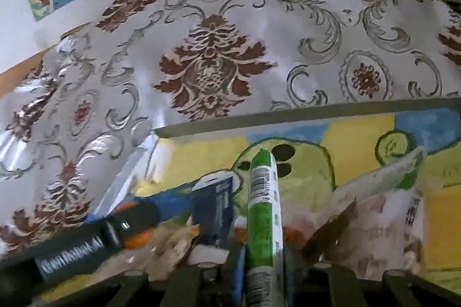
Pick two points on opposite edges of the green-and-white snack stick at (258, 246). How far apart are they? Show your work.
Physical size ≈ 1.4 cm
Opposite edges: (245, 246), (283, 246)
Size in the image = 283 − 245 = 38 px
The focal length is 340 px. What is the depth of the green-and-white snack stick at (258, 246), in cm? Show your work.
Distance from the camera = focal length × physical size / size in the image = 340 × 1.4 / 38 = 12.5 cm
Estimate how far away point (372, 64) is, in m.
0.373
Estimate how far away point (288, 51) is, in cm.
41.8
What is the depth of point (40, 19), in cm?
89.2
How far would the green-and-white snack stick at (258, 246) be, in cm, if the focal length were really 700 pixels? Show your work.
Distance from the camera = focal length × physical size / size in the image = 700 × 1.4 / 38 = 25.8 cm
